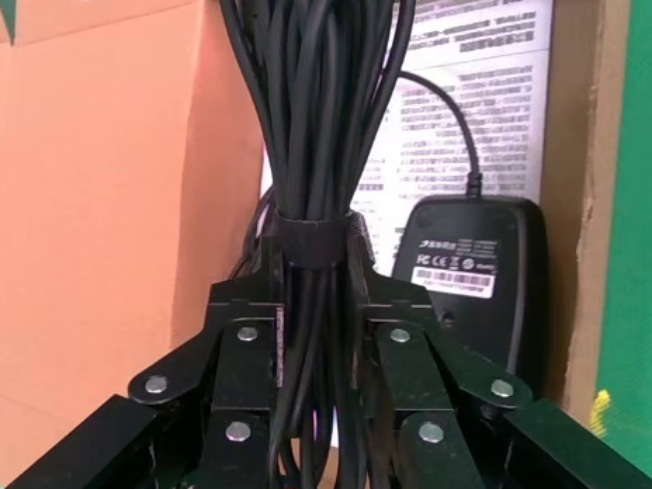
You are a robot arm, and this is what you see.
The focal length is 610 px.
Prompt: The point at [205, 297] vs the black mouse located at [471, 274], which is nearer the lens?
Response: Looks like the black mouse located at [471, 274].

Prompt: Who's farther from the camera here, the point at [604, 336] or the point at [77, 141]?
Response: It would be the point at [77, 141].

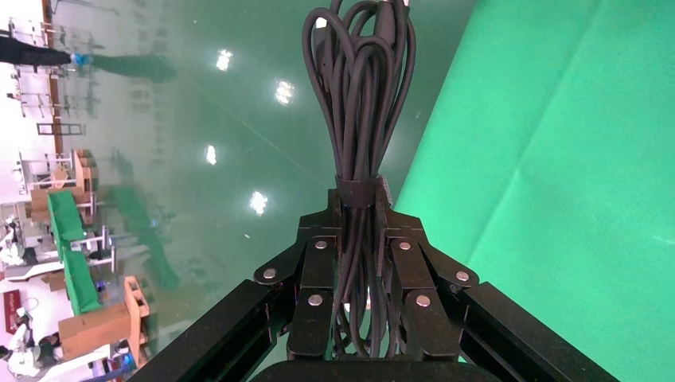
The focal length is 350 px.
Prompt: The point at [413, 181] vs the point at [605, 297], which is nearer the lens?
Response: Looks like the point at [605, 297].

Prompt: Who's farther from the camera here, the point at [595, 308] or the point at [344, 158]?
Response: It would be the point at [595, 308].

